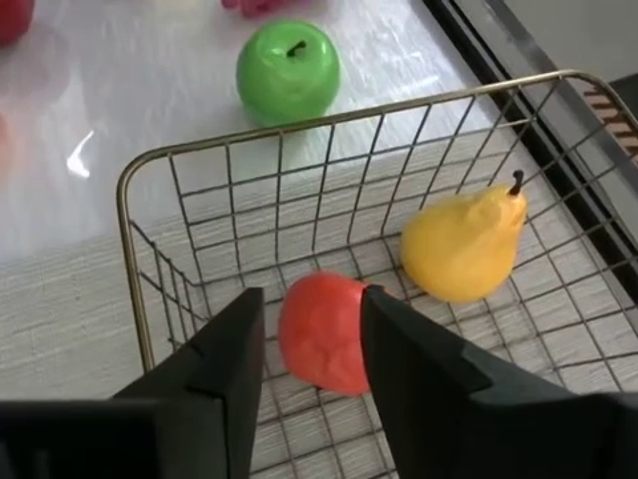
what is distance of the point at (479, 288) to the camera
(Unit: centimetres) 29 cm.
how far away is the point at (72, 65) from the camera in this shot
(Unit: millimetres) Depth: 358 mm.
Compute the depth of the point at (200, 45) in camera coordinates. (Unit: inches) It's roughly 15 in from the lens.
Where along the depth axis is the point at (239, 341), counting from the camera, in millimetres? The depth is 74 mm.
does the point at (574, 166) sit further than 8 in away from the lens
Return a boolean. true
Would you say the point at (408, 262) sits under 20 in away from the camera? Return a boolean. true
